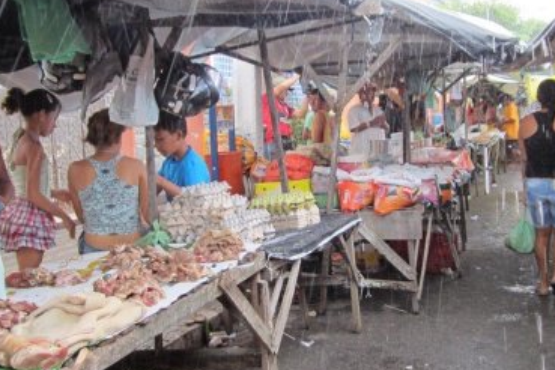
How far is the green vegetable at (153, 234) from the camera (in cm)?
454.3
